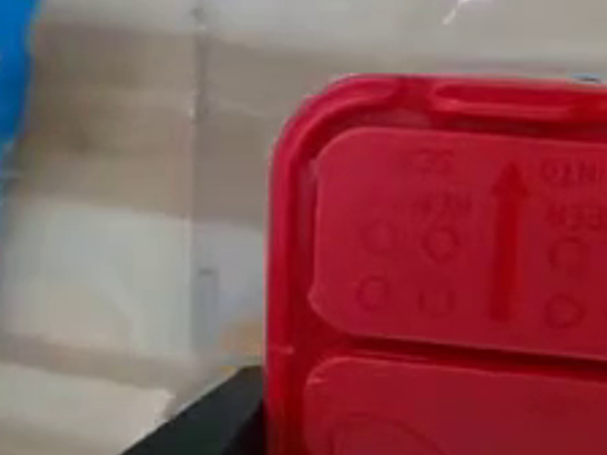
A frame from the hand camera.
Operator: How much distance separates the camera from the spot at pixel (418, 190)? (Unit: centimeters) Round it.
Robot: 8
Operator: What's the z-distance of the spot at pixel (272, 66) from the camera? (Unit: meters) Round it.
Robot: 0.18
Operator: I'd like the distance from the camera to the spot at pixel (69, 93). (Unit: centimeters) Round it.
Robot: 19
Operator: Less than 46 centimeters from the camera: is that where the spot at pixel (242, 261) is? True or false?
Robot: True.
